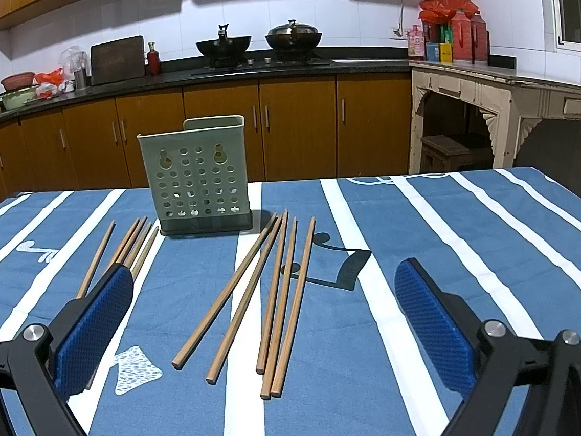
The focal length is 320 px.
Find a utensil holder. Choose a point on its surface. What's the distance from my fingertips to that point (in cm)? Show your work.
Where the fingertips would meet: pixel (267, 260), depth: about 12.9 cm
Utensil holder: pixel (195, 167), depth: about 37.9 cm
Ahead = object depth - fingertip depth = 37.9 - 12.9 = 25.0 cm
Right of the fingertips: about -8.5 cm
Down from the fingertips: about -4.3 cm
Straight-line distance = sqrt(ahead^2 + right^2 + down^2) = sqrt(25.0^2 + (-8.5)^2 + (-4.3)^2) = 26.8 cm
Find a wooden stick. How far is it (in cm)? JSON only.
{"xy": [178, 361], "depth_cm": 21.5}
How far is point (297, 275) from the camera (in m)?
0.322
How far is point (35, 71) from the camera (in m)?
1.926
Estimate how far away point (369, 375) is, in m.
0.197
